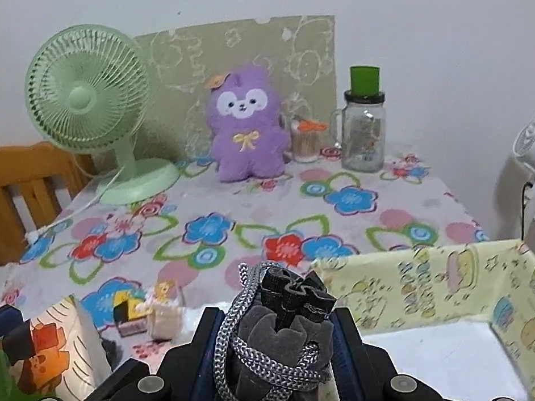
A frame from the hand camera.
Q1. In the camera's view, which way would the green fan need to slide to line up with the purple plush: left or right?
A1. Right.

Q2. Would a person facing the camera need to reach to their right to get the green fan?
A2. Yes.

